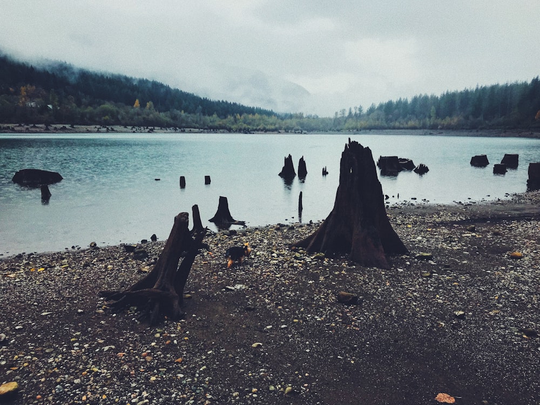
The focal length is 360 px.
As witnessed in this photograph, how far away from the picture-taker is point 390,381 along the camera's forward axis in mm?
7004

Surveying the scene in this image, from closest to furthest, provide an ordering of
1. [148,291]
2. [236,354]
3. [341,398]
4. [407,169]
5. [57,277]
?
[341,398] → [236,354] → [148,291] → [57,277] → [407,169]

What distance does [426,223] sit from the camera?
802 inches

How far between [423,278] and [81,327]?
10111mm

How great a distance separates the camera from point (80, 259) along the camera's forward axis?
14.7 metres

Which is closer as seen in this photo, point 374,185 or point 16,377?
point 16,377

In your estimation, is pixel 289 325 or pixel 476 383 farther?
pixel 289 325

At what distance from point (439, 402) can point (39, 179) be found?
4362cm

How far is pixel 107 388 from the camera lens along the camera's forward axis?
262 inches

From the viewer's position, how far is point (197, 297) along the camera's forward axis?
10641 mm

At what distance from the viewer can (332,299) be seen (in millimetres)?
10352

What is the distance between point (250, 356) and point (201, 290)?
381 cm

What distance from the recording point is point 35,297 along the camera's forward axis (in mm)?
10523

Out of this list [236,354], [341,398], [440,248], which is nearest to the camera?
[341,398]

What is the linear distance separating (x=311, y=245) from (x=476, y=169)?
5769cm

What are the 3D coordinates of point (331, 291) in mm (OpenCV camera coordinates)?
(1877, 2720, 10875)

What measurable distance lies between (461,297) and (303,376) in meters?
5.86

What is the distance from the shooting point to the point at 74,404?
629 centimetres

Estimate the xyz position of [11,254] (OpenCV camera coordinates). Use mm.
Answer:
(-12208, 2462, 16781)

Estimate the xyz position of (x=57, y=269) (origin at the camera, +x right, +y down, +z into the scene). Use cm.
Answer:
(-791, 250, 1322)

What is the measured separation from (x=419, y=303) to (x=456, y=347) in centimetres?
203

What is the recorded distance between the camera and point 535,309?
9.46m

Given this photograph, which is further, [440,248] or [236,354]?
[440,248]
